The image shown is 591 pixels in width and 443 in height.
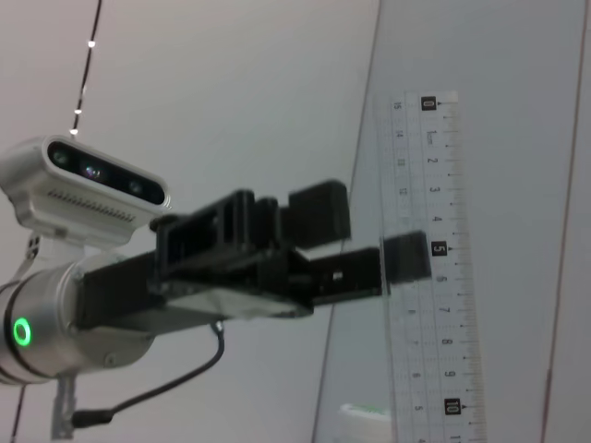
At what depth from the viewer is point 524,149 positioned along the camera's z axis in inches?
23.07

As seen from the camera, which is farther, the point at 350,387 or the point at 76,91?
the point at 350,387

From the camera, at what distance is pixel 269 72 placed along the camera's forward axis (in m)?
0.807

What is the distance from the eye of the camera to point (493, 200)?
610mm

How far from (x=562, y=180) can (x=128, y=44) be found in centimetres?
53.5

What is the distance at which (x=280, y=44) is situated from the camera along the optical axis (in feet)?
2.665

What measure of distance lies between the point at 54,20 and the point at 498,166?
0.542 metres

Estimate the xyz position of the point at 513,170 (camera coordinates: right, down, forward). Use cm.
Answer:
(22.4, -5.6, 59.4)

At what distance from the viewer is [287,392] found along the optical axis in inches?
32.94

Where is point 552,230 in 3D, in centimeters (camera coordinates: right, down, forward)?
(23.9, 0.7, 53.8)

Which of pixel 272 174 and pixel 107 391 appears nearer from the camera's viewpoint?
pixel 107 391

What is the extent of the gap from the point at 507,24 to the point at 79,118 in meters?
0.519

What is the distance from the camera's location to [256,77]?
79.9 cm

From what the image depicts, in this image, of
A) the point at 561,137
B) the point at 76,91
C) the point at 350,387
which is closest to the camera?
the point at 561,137

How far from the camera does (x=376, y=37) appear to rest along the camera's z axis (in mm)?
885

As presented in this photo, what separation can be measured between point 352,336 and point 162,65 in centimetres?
45.5

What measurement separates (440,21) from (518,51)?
162mm

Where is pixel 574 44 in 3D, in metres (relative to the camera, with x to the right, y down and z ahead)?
(0.268, -0.175, 0.554)

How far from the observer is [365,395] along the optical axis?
758mm

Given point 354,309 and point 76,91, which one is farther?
point 354,309

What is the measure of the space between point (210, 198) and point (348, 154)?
23.3 centimetres

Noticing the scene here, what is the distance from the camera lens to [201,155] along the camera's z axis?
770 mm

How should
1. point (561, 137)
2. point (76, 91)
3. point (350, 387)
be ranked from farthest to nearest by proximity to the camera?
1. point (350, 387)
2. point (76, 91)
3. point (561, 137)
